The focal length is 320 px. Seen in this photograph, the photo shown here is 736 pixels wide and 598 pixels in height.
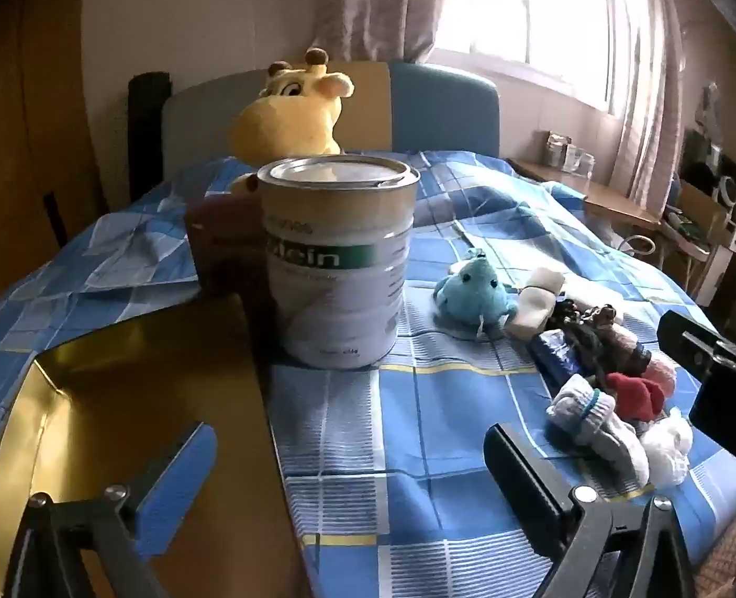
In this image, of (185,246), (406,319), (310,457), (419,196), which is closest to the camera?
(310,457)

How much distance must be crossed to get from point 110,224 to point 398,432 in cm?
79.7

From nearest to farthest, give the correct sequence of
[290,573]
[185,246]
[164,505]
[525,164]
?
[164,505] < [290,573] < [185,246] < [525,164]

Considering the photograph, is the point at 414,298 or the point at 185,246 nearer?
the point at 414,298

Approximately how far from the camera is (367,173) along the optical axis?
0.235 metres

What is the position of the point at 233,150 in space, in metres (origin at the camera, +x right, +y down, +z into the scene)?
(-0.138, -0.160, 0.294)

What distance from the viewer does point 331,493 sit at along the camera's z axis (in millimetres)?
182

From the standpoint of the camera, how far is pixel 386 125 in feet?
2.882

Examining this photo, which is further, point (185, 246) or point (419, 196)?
point (419, 196)

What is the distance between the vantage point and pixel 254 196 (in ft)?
1.005

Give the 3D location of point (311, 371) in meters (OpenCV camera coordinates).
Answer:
(-0.051, 0.065, 0.279)

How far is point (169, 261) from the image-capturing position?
0.444 m

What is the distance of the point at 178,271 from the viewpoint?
16.34 inches

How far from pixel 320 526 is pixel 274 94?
378mm

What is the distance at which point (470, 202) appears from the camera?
615 mm

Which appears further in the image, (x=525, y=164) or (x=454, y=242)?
(x=525, y=164)

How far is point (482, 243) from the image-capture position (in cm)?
52.0

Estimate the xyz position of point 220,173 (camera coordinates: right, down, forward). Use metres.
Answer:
(-0.334, -0.299, 0.649)

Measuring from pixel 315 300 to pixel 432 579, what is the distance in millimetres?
212

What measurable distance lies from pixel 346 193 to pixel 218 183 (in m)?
0.566

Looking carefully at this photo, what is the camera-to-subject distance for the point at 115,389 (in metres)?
0.236

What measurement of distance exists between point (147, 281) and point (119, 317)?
0.262ft

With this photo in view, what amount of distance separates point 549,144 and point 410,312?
4.375ft
